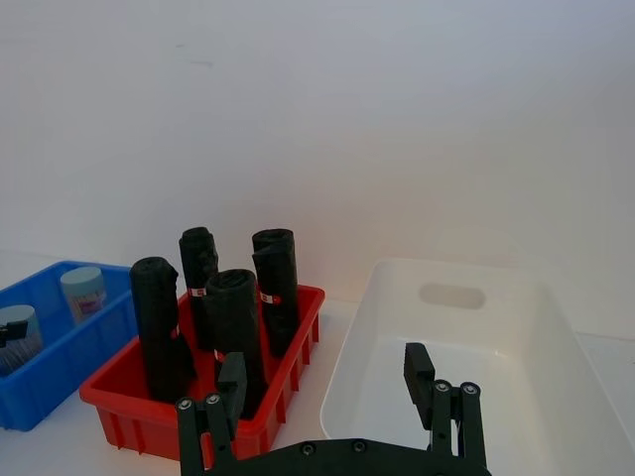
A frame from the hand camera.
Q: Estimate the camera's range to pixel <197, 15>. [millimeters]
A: approximately 518 mm
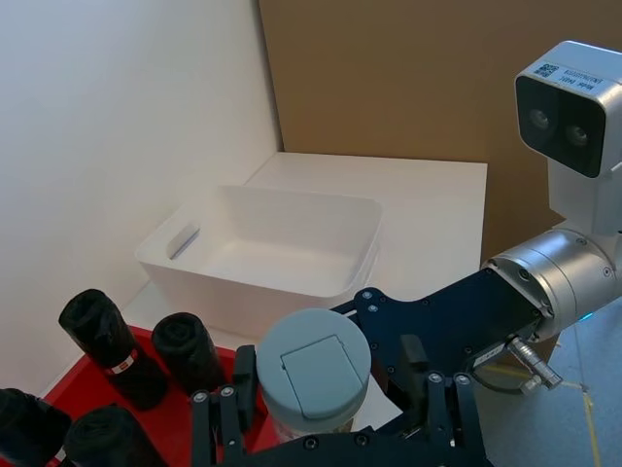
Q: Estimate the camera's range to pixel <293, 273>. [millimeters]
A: approximately 595 mm
